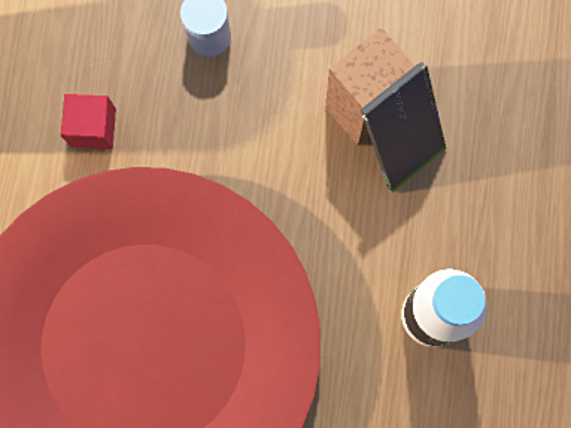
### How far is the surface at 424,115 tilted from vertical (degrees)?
25

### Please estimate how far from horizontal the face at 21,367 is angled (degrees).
17

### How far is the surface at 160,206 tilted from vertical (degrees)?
71

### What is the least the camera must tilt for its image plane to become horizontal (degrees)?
12

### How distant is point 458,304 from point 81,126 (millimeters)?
296

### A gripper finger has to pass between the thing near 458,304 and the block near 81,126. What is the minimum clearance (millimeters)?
243

